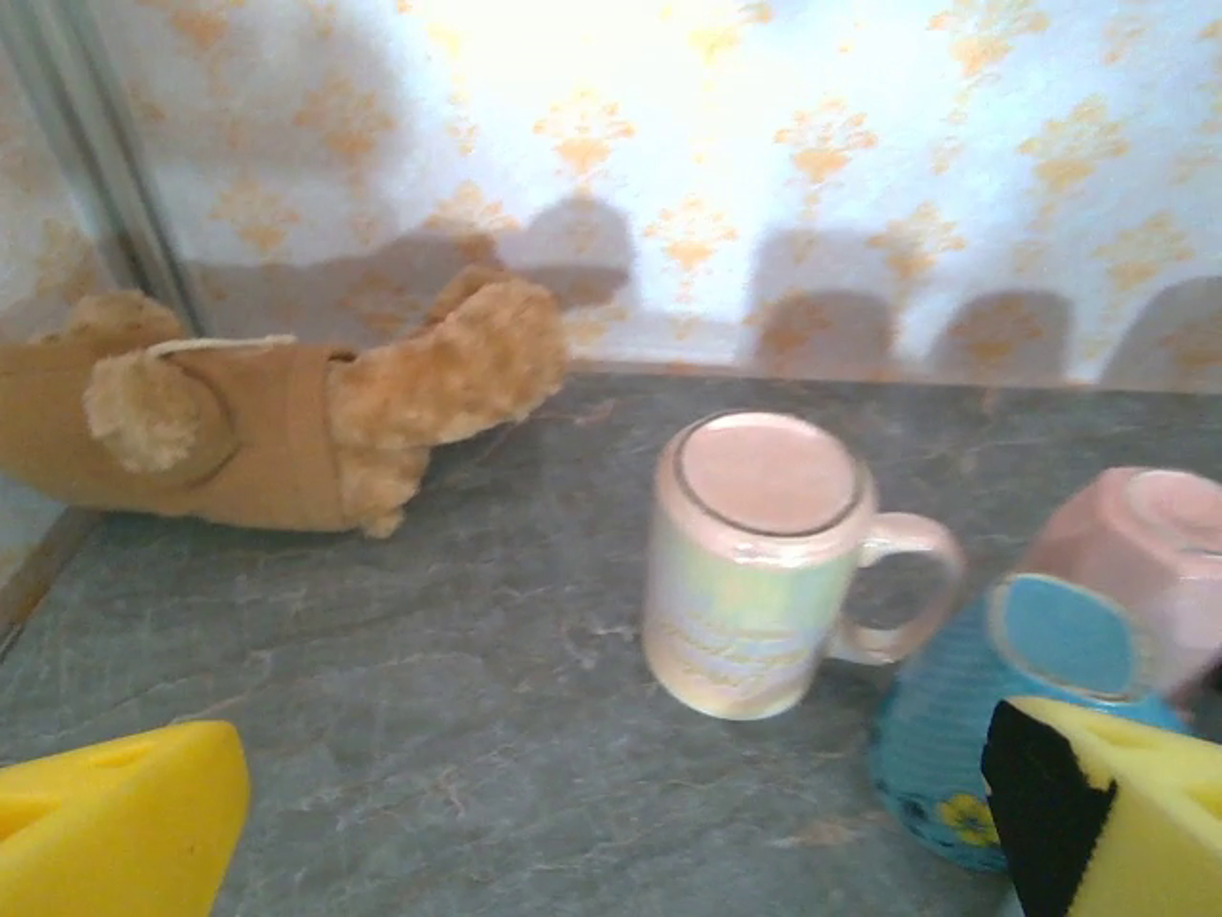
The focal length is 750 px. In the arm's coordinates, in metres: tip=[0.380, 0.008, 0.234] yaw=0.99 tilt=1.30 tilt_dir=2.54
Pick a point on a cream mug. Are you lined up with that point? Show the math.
Cream mug: pixel (751, 564)
Going straight down, the gripper lands: below the image
Error right in the image ≈ 0.055 m
Error up in the image ≈ 0.129 m
Image right, in the arm's axes = (cos(yaw), sin(yaw)) = (cos(0.99), sin(0.99)) = (0.549, 0.836)
Image up, in the arm's axes = (-sin(yaw), cos(yaw)) = (-0.836, 0.549)
Move = error right × image right + error up × image up = 0.055 × (0.549, 0.836) + 0.129 × (-0.836, 0.549) = (-0.078, 0.117) m
New position = tip + move = (0.380, 0.008) + (-0.078, 0.117) = (0.302, 0.125) m
Length of the move = √((-0.078)² + 0.117²) = 0.141 m
Lined up (within 0.02 m)? 0.141 ≥ 0.02, so no
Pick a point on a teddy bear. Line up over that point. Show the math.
Teddy bear: pixel (249, 421)
Going straight down, the gripper lands: below the image
Error right in the image ≈ -0.164 m
Error up in the image ≈ 0.228 m
Image right, in the arm's axes = (cos(yaw), sin(yaw)) = (cos(0.99), sin(0.99)) = (0.549, 0.836)
Image up, in the arm's axes = (-sin(yaw), cos(yaw)) = (-0.836, 0.549)
Move = error right × image right + error up × image up = -0.164 × (0.549, 0.836) + 0.228 × (-0.836, 0.549) = (-0.281, -0.012) m
New position = tip + move = (0.380, 0.008) + (-0.281, -0.012) = (0.099, -0.004) m
Length of the move = √((-0.281)² + (-0.012)²) = 0.281 m
Lined up before the move (within 0.02 m)? 0.281 ≥ 0.02, so no
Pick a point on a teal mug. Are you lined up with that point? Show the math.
Teal mug: pixel (944, 707)
Going straight down, the gripper lands: below the image
Error right in the image ≈ 0.126 m
Error up in the image ≈ 0.096 m
Image right, in the arm's axes = (cos(yaw), sin(yaw)) = (cos(0.99), sin(0.99)) = (0.549, 0.836)
Image up, in the arm's axes = (-sin(yaw), cos(yaw)) = (-0.836, 0.549)
Move = error right × image right + error up × image up = 0.126 × (0.549, 0.836) + 0.096 × (-0.836, 0.549) = (-0.011, 0.158) m
New position = tip + move = (0.380, 0.008) + (-0.011, 0.158) = (0.369, 0.166) m
Length of the move = √((-0.011)² + 0.158²) = 0.158 m
Lined up (within 0.02 m)? 0.158 ≥ 0.02, so no
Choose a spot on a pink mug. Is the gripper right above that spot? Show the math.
Pink mug: pixel (1137, 554)
Going straight down, the gripper lands: below the image
Error right in the image ≈ 0.200 m
Error up in the image ≈ 0.138 m
Image right, in the arm's axes = (cos(yaw), sin(yaw)) = (cos(0.99), sin(0.99)) = (0.549, 0.836)
Image up, in the arm's axes = (-sin(yaw), cos(yaw)) = (-0.836, 0.549)
Move = error right × image right + error up × image up = 0.200 × (0.549, 0.836) + 0.138 × (-0.836, 0.549) = (-0.006, 0.243) m
New position = tip + move = (0.380, 0.008) + (-0.006, 0.243) = (0.374, 0.251) m
Length of the move = √((-0.006)² + 0.243²) = 0.243 m
Lined up (within 0.02 m)? 0.243 ≥ 0.02, so no
